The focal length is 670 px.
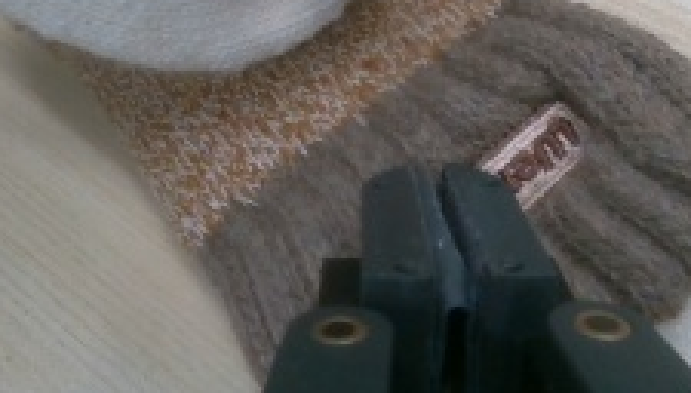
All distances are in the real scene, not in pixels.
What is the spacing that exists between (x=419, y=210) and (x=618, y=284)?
3.1 cm

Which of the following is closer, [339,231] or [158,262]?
[339,231]

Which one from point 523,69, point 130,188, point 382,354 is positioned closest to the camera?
point 382,354

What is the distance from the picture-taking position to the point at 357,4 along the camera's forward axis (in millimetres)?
141

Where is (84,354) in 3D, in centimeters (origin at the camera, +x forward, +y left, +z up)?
(14.7, 5.6, -3.4)

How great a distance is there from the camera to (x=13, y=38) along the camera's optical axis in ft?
0.588

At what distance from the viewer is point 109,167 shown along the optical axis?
6.27 inches

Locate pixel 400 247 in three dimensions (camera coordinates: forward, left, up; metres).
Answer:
(0.076, -0.006, -0.006)

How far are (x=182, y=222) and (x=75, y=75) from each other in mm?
65

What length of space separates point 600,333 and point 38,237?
0.133 meters

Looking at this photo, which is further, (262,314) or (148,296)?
(148,296)

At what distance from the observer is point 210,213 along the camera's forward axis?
125 millimetres

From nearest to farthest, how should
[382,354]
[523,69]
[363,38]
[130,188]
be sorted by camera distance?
1. [382,354]
2. [523,69]
3. [363,38]
4. [130,188]

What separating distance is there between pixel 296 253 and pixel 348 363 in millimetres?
50

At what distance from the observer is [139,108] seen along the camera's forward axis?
0.152 meters

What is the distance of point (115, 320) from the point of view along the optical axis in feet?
0.485

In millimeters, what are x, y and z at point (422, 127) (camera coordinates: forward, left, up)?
(113, -13, 12)

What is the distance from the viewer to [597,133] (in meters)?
0.098

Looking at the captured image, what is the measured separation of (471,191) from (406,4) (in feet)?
0.206

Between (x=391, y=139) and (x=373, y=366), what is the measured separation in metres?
0.059

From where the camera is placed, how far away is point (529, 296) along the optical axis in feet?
0.230

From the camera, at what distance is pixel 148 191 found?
0.155 meters

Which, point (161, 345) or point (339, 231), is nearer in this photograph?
point (339, 231)
